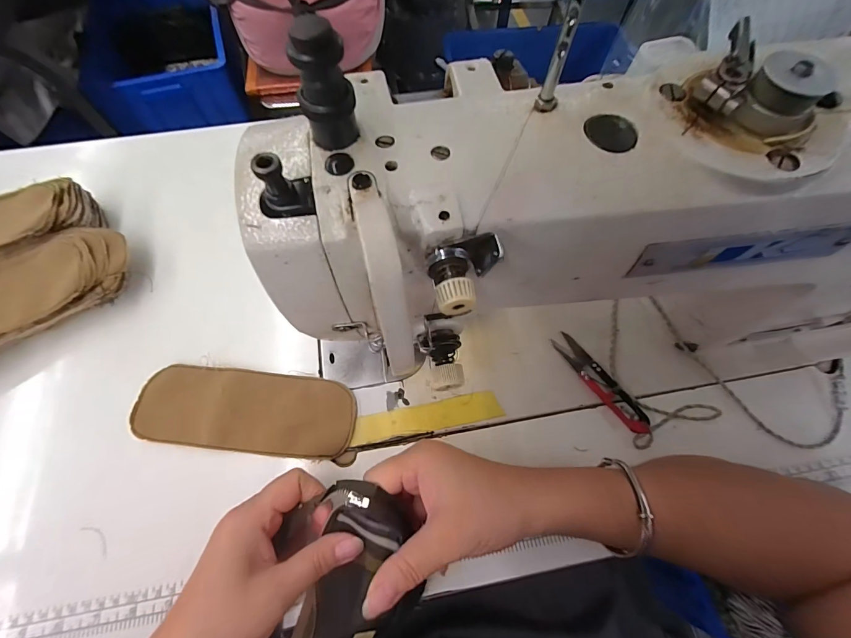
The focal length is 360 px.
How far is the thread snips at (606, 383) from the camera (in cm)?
32.8
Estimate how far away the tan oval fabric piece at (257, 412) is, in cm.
31.8
